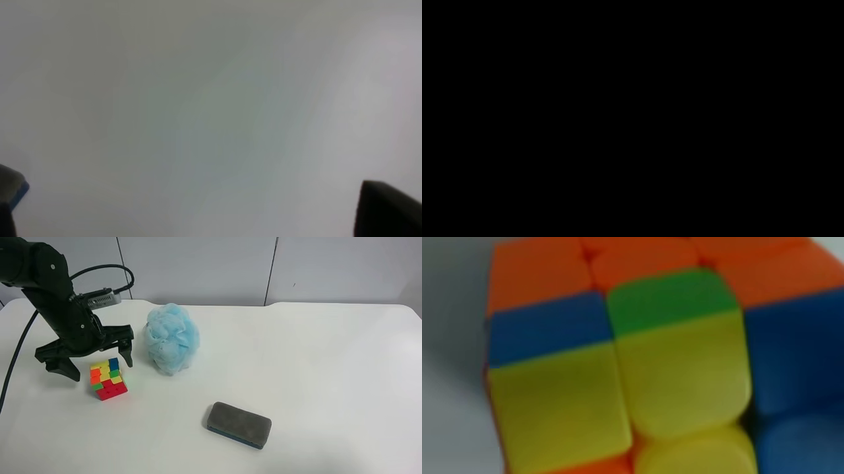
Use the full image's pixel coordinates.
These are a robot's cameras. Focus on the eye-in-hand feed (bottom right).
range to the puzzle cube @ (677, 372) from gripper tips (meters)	0.016
